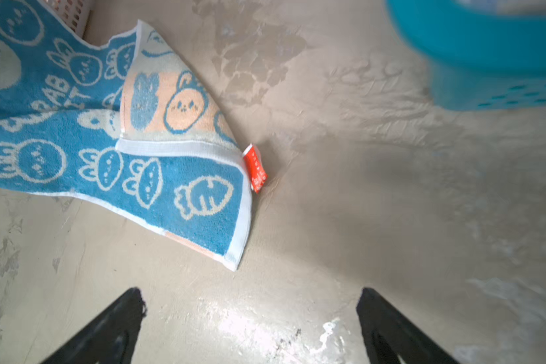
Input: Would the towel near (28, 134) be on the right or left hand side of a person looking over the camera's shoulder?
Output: Left
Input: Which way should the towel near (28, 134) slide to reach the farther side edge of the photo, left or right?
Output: Right
